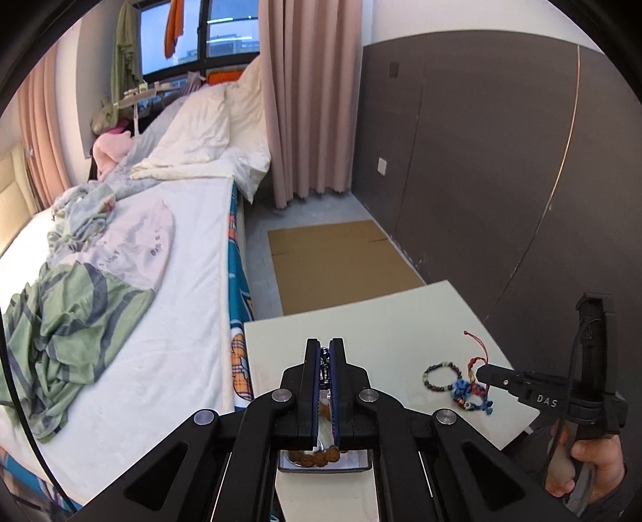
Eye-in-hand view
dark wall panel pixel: (484,161)
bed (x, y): (179,283)
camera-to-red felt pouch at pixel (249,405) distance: not in frame
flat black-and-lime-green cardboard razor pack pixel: not in this picture
